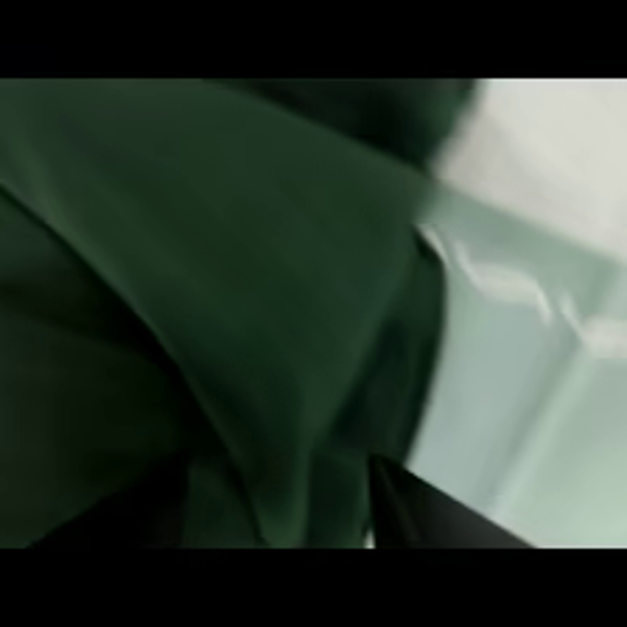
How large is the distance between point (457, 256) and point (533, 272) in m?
0.023

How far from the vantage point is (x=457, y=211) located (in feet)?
0.643

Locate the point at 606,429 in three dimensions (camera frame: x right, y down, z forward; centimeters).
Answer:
(9.4, 2.3, 18.2)

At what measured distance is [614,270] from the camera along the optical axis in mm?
174

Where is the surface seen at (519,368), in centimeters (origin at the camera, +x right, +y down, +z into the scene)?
(7.4, 0.6, 19.3)

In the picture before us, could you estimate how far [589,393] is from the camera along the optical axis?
18.3cm

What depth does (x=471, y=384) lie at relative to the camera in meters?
0.204

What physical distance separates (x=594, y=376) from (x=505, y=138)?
0.072m

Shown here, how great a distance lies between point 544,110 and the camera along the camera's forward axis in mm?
177

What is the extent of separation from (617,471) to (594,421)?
0.015 m

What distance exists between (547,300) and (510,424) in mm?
39

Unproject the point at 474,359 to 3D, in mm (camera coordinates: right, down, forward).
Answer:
(64, 3, 202)

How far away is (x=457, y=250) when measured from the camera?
0.199 metres

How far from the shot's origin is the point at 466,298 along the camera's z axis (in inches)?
7.85

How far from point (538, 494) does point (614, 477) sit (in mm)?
22

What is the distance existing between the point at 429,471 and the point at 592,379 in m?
0.060

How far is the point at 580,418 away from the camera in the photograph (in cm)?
18.5

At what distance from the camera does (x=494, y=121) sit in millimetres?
185
